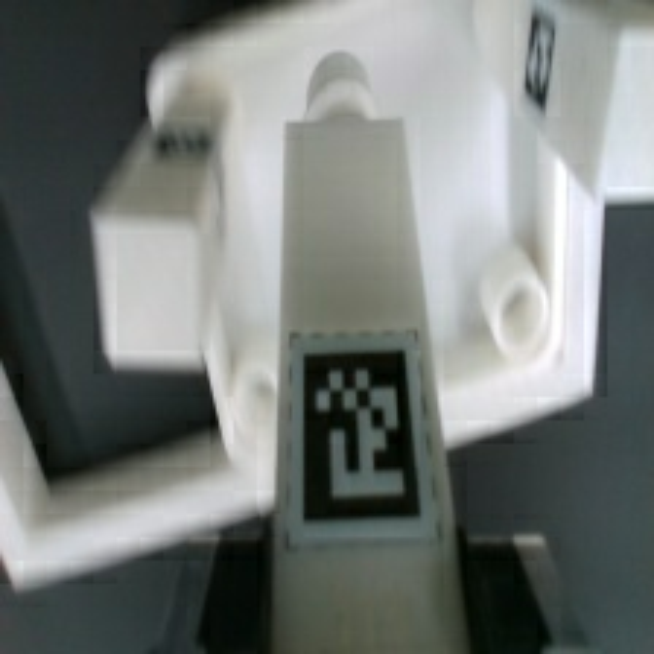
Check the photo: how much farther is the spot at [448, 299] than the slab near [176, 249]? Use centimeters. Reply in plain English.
With the slab near [176, 249] set to zero depth, the spot at [448, 299] sits at 15.7 centimeters.

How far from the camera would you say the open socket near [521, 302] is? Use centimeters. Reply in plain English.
Judging by eye, the open socket near [521, 302] is 29.2 centimeters from the camera.

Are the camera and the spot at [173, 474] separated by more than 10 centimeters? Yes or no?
Yes.

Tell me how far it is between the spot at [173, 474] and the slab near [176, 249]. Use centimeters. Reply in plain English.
The spot at [173, 474] and the slab near [176, 249] sit about 18.9 centimeters from each other.

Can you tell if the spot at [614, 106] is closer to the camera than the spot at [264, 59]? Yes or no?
Yes.

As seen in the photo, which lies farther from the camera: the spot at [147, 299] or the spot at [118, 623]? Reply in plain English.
Of the spot at [147, 299] and the spot at [118, 623], the more remote from the camera is the spot at [118, 623].

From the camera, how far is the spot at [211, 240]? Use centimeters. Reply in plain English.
The scene depth at the spot at [211, 240] is 17.3 centimeters.

